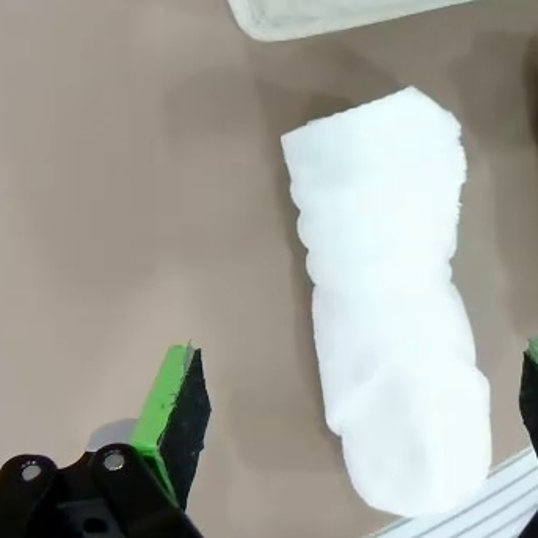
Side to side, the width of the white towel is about 7.5 cm.
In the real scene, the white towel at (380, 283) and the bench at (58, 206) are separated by 15.6 cm, point to point.
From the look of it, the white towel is 24.9 cm from the camera.
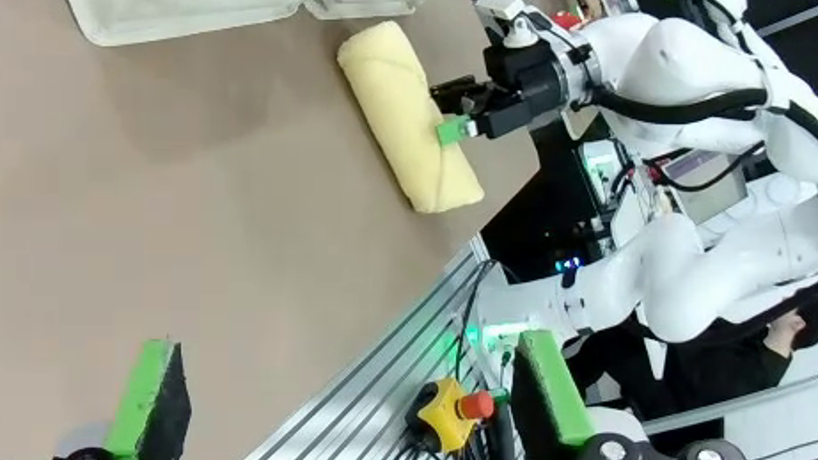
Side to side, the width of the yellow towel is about 7.7 cm.
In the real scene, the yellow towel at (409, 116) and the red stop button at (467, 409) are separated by 40.9 cm, point to point.
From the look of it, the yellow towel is 68.7 cm from the camera.
